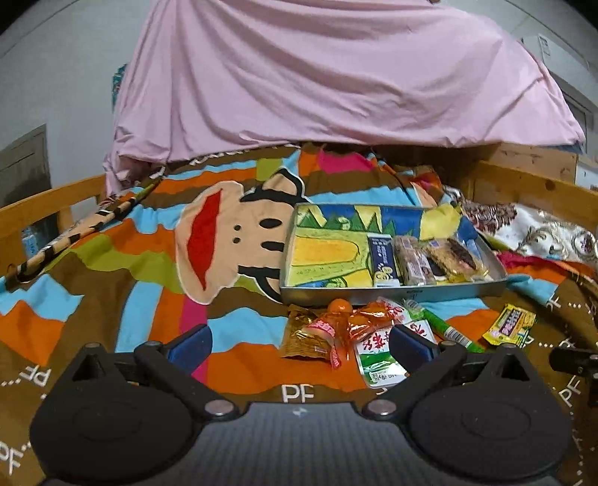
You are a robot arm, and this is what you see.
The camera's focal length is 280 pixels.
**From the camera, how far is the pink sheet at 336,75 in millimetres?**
623 mm.

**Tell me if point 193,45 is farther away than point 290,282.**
Yes.

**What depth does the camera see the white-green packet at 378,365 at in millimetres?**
275 mm.

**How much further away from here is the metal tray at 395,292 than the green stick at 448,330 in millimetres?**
68 mm.

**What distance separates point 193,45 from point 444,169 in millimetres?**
969 mm.

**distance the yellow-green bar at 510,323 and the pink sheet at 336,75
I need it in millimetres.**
698 mm.

